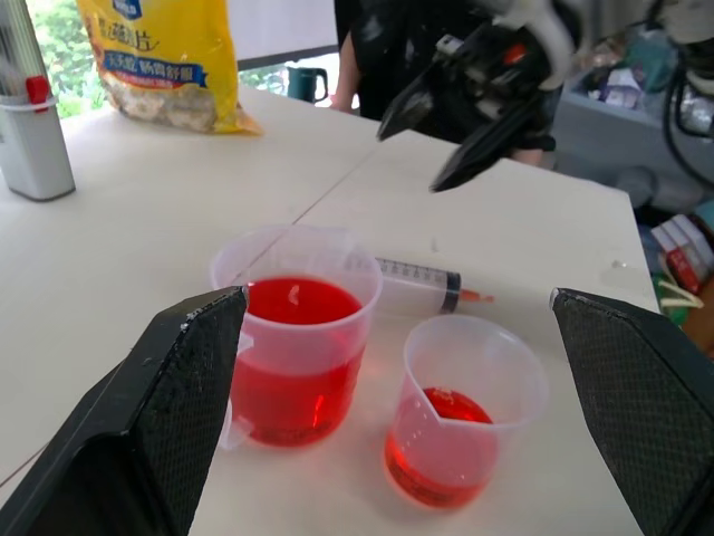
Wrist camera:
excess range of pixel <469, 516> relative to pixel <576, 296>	0.16 metres
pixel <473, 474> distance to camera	0.23 metres
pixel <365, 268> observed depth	0.27 metres
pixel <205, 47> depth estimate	0.54 metres
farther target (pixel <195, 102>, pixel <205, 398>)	pixel <195, 102>
